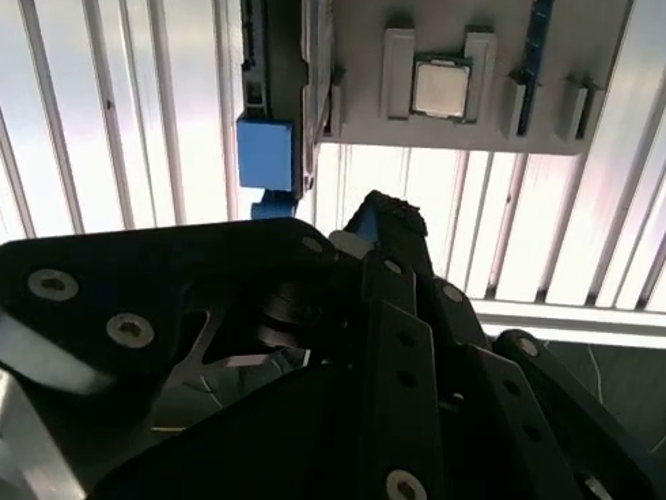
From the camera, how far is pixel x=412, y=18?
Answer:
Roughly 31.5 cm.
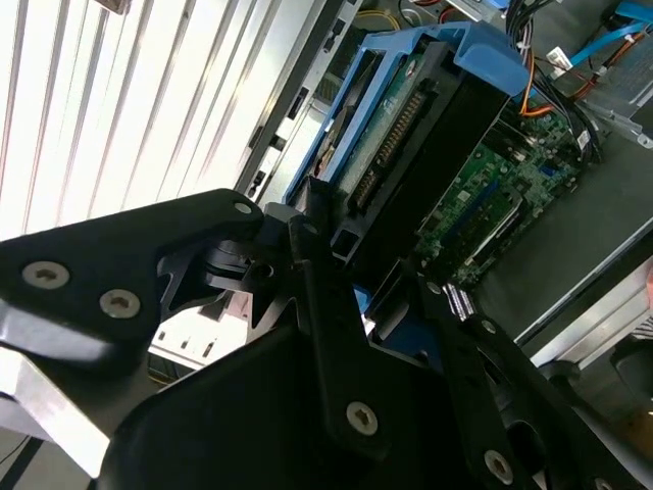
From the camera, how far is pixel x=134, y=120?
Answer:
Roughly 49.6 cm.
